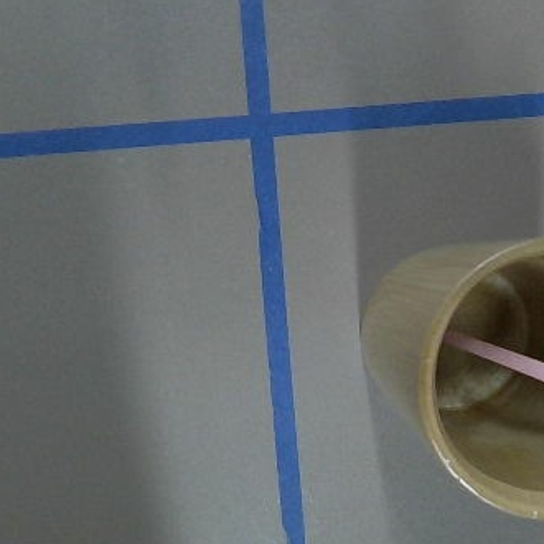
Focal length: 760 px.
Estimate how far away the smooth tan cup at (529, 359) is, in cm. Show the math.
Real size ~ 7.8 cm
Edges: (520, 243), (542, 519)
Size in pixels = sqrt((542 - 520)**2 + (519 - 243)**2) = 277 px
Distance = focal length * real size / size in pixels = 760 * 7.8 / 277 = 21.4 cm
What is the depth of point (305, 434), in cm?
34.4
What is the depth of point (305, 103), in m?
0.327
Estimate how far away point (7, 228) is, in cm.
32.8
